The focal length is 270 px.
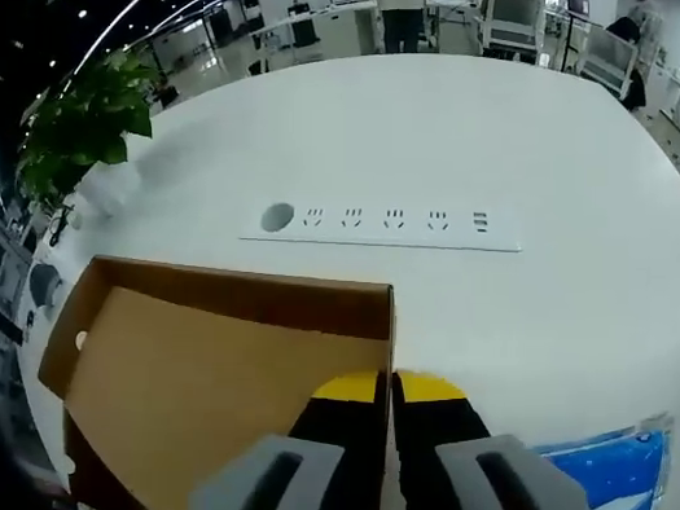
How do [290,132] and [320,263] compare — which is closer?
[320,263]

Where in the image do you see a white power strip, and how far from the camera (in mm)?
[385,220], 261 mm

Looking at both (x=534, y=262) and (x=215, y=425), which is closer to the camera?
(x=215, y=425)

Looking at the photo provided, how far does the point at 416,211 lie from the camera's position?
259 millimetres

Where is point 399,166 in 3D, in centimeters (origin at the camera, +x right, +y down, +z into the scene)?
(6.8, -10.4, 30.1)

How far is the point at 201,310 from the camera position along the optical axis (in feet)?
0.661

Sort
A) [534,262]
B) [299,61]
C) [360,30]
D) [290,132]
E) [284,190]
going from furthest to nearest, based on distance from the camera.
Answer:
1. [299,61]
2. [360,30]
3. [290,132]
4. [284,190]
5. [534,262]

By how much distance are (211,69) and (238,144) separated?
5.786 meters

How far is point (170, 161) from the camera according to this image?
0.486 meters

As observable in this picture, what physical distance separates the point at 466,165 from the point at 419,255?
14.0 centimetres

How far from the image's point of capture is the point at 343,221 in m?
0.272

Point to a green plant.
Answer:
(80,127)

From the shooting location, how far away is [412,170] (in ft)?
0.962

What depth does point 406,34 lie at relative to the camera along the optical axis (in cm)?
172.0

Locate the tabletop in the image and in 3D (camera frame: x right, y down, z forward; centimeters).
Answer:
(488, 127), at (20.7, -18.5, 31.7)

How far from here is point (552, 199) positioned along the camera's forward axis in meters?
0.229

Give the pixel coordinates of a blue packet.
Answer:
(605, 475)

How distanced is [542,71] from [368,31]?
256.4 cm

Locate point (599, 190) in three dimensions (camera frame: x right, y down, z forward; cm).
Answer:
(31.9, -8.1, 21.8)

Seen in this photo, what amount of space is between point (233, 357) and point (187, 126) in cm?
67.7

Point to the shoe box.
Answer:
[204,359]

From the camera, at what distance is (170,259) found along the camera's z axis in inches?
12.14
